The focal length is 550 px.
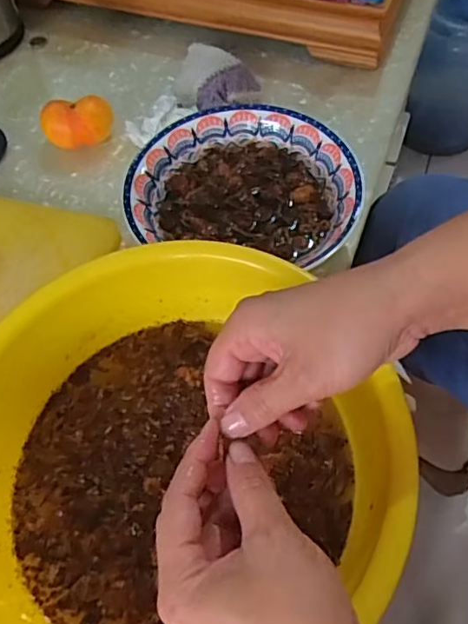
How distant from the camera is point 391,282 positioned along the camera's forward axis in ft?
0.853

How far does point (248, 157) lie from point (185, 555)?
1.233 ft

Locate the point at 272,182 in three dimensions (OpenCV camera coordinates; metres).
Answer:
(0.036, -0.121, 0.507)

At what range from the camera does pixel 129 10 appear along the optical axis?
2.295 feet

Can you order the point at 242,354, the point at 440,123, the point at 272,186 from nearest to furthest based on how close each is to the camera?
the point at 242,354, the point at 272,186, the point at 440,123

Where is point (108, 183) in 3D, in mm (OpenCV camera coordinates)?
(-131, -135, 574)

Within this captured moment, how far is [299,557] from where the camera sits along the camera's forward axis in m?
0.241

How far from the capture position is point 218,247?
39.5 centimetres

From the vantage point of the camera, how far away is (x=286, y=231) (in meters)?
0.479

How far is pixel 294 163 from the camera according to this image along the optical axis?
0.518 meters

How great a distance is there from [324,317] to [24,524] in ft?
0.833

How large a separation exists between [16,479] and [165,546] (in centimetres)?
18.2

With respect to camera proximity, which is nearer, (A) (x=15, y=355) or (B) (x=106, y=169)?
(A) (x=15, y=355)

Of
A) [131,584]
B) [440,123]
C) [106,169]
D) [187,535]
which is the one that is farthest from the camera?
[440,123]

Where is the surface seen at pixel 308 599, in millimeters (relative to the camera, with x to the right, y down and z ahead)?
(30, 113, 229)

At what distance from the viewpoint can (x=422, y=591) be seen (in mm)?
786

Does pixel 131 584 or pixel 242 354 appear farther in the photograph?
pixel 131 584

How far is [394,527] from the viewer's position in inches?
11.97

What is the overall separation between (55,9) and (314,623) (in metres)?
0.792

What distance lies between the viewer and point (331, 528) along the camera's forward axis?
1.207 feet

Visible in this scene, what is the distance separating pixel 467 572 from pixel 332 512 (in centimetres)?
52.3

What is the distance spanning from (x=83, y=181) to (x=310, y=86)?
0.289m
